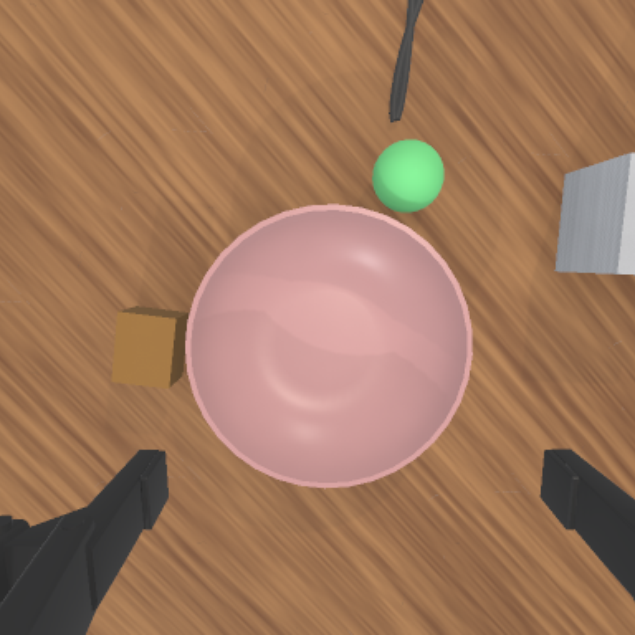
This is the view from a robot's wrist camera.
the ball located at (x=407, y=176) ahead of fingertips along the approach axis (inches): 5.5
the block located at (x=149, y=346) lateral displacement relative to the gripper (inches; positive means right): -4.1
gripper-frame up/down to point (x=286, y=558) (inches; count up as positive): -5.8
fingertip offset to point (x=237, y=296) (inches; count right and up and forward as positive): -2.3, 1.1, 6.1
